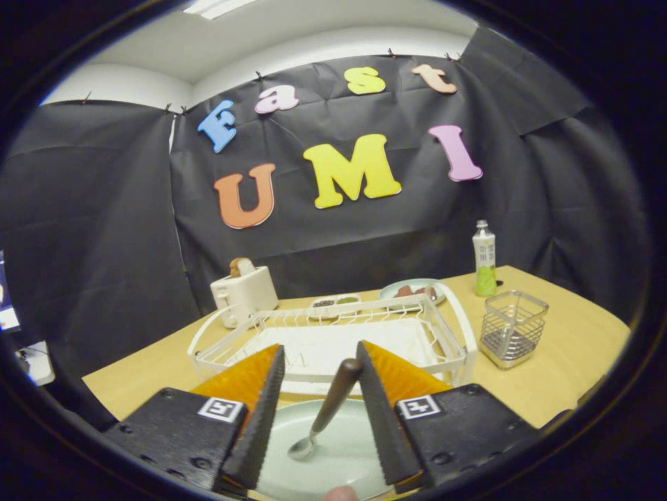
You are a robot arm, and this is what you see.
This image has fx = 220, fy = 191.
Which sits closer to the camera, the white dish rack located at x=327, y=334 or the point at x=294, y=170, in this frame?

white dish rack located at x=327, y=334

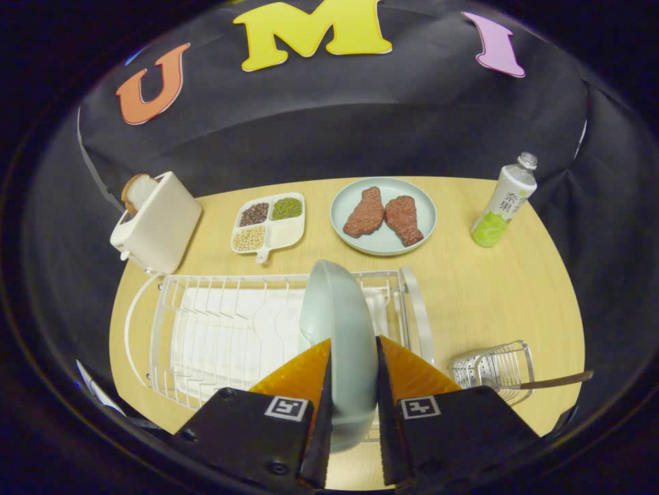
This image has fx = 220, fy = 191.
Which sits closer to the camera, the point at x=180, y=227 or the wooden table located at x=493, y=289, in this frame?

wooden table located at x=493, y=289

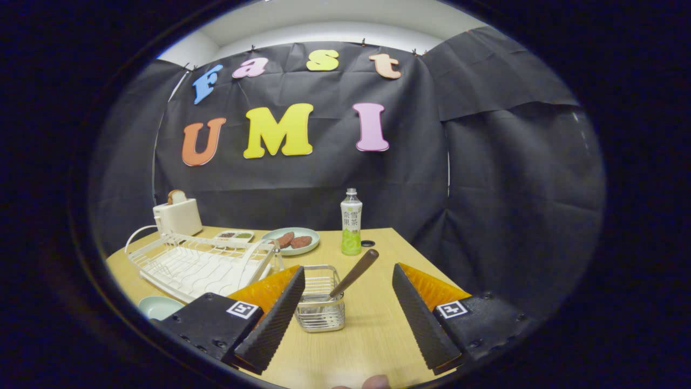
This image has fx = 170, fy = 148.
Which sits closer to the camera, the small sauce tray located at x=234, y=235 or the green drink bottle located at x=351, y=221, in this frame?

green drink bottle

